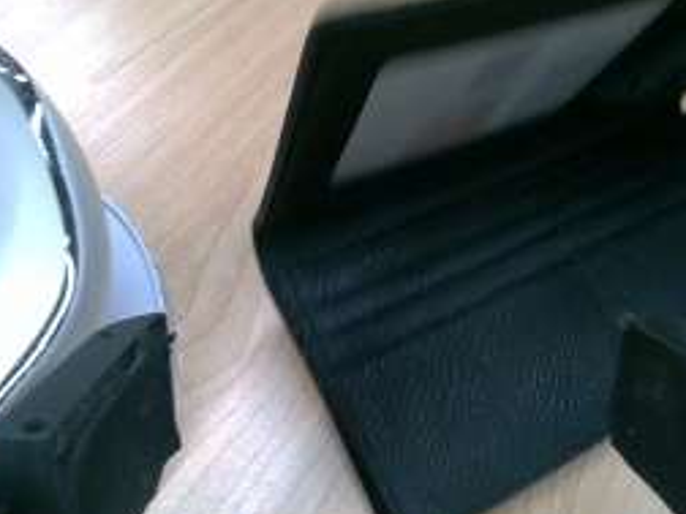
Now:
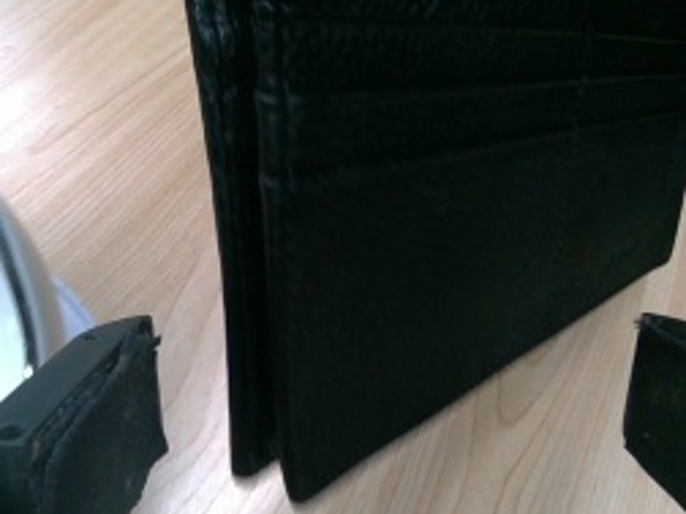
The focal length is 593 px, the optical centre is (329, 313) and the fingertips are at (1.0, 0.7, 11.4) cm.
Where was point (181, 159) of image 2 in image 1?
[235, 89]
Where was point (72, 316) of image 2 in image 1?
[122, 236]
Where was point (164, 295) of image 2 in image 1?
[213, 221]
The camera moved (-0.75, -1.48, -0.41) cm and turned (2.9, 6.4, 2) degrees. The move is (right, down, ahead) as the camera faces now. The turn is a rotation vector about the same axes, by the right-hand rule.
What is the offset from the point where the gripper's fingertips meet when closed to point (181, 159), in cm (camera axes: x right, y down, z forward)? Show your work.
Same point in image 1: (235, 89)
Lens distortion: small
Without the rotation = (235, 89) rotated by (-2.9, -6.4, -2) degrees = (161, 122)
Disparity in y = 122 − 159 = -37 px
Pixels from centre = 122 − 313 = -191 px
Depth = (focal length × move down − pixels from centre × move ahead) ÷ disparity = (593 × (-1.48) − (-191) × (-0.41)) ÷ (-37) = (-877.64 − 78.31) ÷ (-37) = -955.95 ÷ (-37) = 25.8 cm
Right of the camera = (x − centre x) × depth ÷ focal length = (181 − 329) × 25.8 ÷ 593 = -6.4 cm
Down from the camera = (y − centre y) × depth ÷ focal length = (159 − 313) × 25.8 ÷ 593 = -6.7 cm
Offset = (right, down, depth) − fingertips = (-6.4, -6.7, 25.8) − (1.0, 0.7, 11.4) = (-7.4, -7.4, 14.4) cm
Between the fingers? no
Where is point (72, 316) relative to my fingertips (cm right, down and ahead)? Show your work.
Same point in image 1: (122, 236)
Lens distortion: small
Without the rotation = (122, 236) rotated by (-2.9, -6.4, -2) degrees = (43, 272)
Disparity in y = 272 − 316 = -44 px
Pixels from centre = 272 − 313 = -41 px
Depth = (focal length × move down − pixels from centre × move ahead) ÷ disparity = (593 × (-1.48) − (-41) × (-0.41)) ÷ (-44) = (-877.64 − 16.81) ÷ (-44) = -894.45 ÷ (-44) = 20.3 cm
Right of the camera = (x − centre x) × depth ÷ focal length = (72 − 329) × 20.3 ÷ 593 = -8.8 cm
Down from the camera = (y − centre y) × depth ÷ focal length = (316 − 313) × 20.3 ÷ 593 = 0.1 cm
Offset = (right, down, depth) − fingertips = (-8.8, 0.1, 20.3) − (1.0, 0.7, 11.4) = (-9.8, -0.6, 8.9) cm
Between the fingers? no
